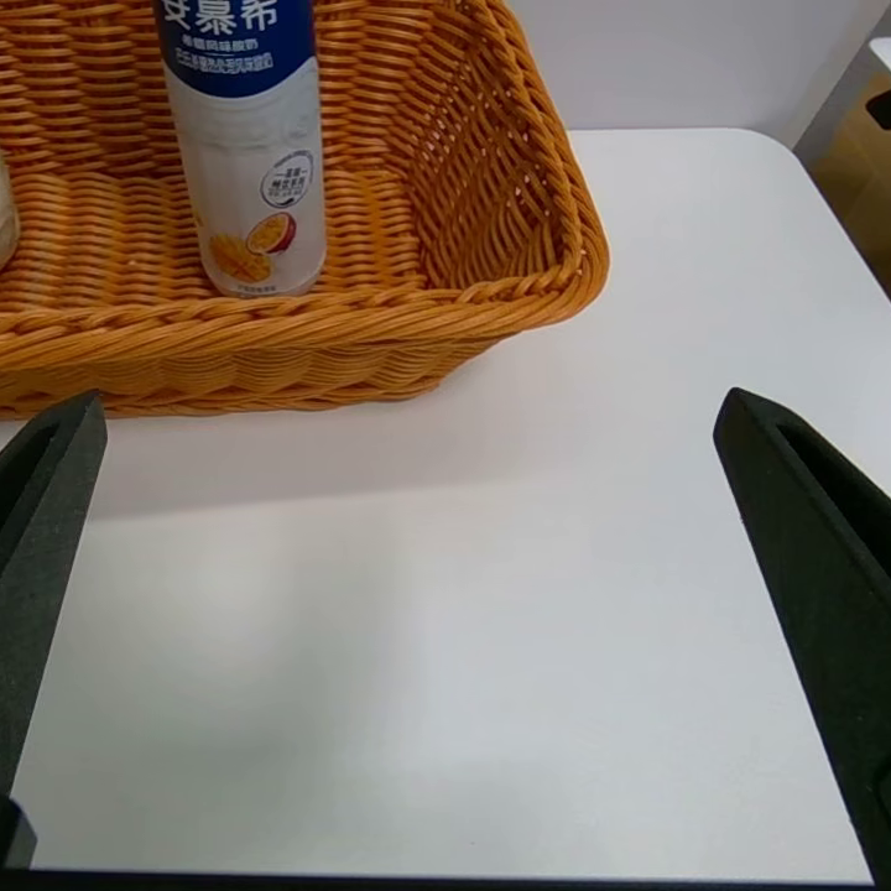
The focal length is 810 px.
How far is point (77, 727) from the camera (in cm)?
25.8
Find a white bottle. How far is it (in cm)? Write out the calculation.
Position in the image: (244, 137)
Opposite edges: (180, 151), (322, 139)
Span in pixels = √((322 - 180)² + (151 - 139)²) = 143 px
True span ≈ 4.8 cm
Distance = focal length · true span / span in pixels = 810 · 4.8 / 143 = 27.2 cm
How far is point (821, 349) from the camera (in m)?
0.375
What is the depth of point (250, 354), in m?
0.265
